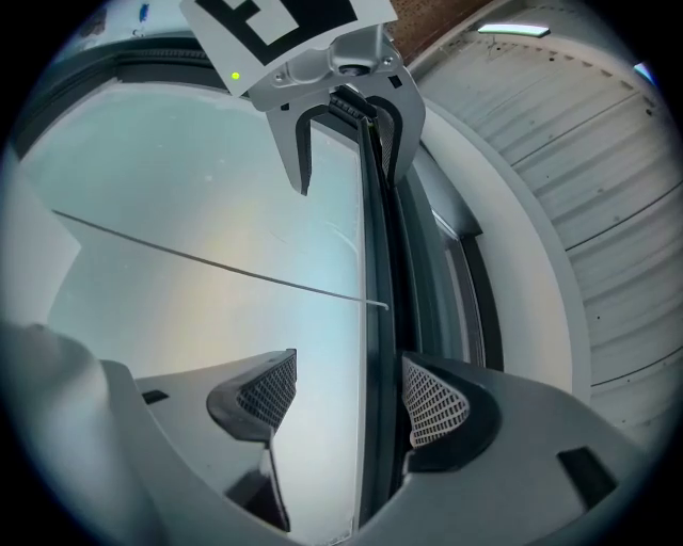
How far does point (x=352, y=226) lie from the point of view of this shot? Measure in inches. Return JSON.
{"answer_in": 9.6}
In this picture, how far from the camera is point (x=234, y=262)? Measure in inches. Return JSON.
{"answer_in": 5.3}
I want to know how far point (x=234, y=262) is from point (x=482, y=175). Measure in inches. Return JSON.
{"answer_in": 43.9}
